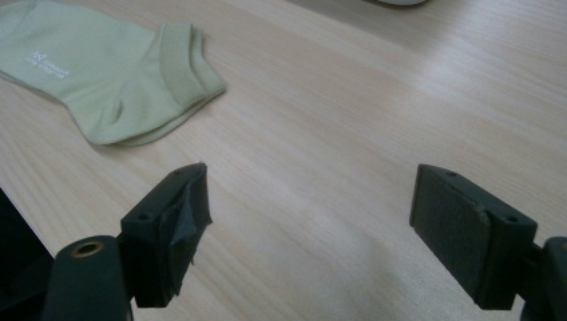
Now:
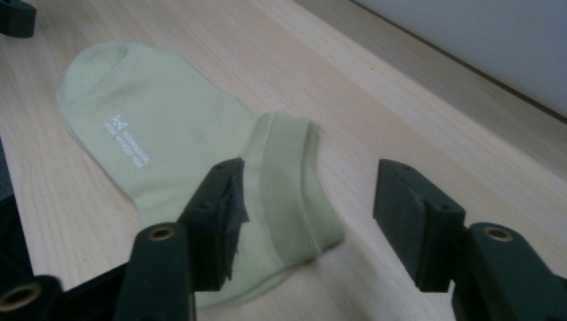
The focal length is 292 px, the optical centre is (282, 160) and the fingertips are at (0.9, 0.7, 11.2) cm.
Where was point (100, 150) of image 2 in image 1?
[26, 75]
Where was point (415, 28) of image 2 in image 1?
out of view
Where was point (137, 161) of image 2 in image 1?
[59, 74]
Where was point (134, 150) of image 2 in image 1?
[55, 70]
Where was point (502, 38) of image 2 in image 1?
out of view
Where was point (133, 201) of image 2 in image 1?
[60, 102]
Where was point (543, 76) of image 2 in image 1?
out of view
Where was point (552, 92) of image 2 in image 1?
out of view
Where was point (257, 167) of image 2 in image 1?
[157, 60]
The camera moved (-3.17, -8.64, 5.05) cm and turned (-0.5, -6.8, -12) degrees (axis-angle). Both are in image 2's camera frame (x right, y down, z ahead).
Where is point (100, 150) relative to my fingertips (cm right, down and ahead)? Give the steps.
Match in image 1: (26, 75)
Lens distortion: small
With the camera's turn undone = (26, 75) rotated by (0.5, 6.8, 12) degrees = (102, 36)
Parallax in y = 36 - 150 = -114 px
Pixels from centre = 36 - 160 = -124 px
Depth = (focal length * move down - pixels from centre * move ahead) / parallax = (292 * (-8.64) - (-124) * 5.05) / (-114) = (-2522.88 - (-626.2)) / (-114) = -1896.68 / (-114) = 16.6 cm
Right of the camera ~ -10.5 cm
Down from the camera ~ -0.6 cm
Offset = (right, down, depth) - fingertips = (-10.5, -0.6, 16.6) - (0.9, 0.7, 11.2) = (-11.4, -1.3, 5.4) cm
Is that point where the fingertips would close? no
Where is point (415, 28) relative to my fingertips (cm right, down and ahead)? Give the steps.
Match in image 1: out of view, so can't triangulate
Depth ~ 18.6 cm
Right of the camera = (x - centre x) * depth / focal length = (415 - 282) * 18.6 / 292 = 8.5 cm
Down from the camera = (y - centre y) * depth / focal length = (28 - 160) * 18.6 / 292 = -8.4 cm
Offset = (right, down, depth) - fingertips = (8.5, -8.4, 18.6) - (0.9, 0.7, 11.2) = (7.6, -9.1, 7.4) cm
Is that point where the fingertips would close? no
